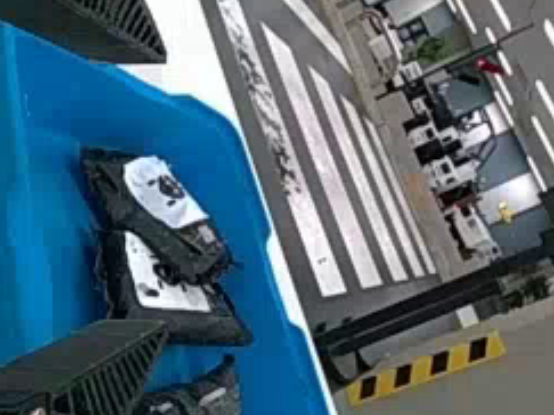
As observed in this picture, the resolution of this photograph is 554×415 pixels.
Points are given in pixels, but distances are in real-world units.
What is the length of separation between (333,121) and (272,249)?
422.4cm

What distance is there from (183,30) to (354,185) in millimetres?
3787

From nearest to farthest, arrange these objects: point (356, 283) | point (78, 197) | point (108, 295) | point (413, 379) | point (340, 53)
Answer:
point (108, 295), point (78, 197), point (413, 379), point (356, 283), point (340, 53)

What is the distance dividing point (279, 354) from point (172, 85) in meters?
0.331

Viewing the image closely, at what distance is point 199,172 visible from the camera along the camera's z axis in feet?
1.535

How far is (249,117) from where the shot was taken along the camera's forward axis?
9.481ft

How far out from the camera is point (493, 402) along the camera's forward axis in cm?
212.7

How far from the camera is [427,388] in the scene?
7.436 ft

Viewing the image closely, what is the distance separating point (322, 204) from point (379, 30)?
565.2 centimetres

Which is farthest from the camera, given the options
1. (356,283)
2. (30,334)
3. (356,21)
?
(356,21)

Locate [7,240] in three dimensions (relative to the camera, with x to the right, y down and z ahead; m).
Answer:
(-0.121, 0.015, 0.243)

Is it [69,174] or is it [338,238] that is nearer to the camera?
[69,174]

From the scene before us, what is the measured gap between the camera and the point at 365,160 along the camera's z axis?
5358 mm

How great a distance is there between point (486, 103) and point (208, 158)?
9.788 m

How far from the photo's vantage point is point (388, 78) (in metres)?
7.558

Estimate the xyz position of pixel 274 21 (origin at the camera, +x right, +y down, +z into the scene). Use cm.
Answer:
(-1.3, -165.6, 438.6)

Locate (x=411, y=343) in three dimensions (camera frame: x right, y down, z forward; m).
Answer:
(1.052, 1.060, 3.797)

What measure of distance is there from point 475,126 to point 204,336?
394.69 inches

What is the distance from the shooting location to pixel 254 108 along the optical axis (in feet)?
9.878

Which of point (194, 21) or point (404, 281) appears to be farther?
point (404, 281)

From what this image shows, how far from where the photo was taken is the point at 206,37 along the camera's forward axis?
73.2 cm

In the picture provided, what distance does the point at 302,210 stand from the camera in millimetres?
2978

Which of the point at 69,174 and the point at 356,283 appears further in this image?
the point at 356,283
